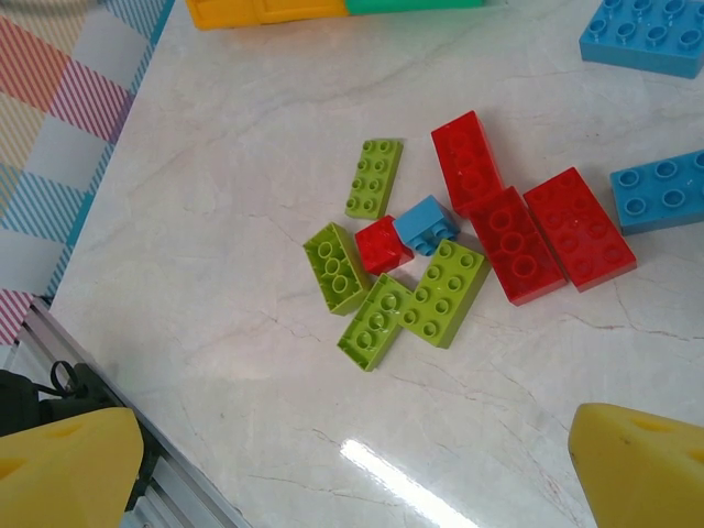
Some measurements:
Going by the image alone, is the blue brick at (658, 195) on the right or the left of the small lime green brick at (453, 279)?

right

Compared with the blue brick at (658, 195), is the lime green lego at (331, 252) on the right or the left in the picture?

left

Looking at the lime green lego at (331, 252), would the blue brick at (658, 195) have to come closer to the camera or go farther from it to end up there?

farther

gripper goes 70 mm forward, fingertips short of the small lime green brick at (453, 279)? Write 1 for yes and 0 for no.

1

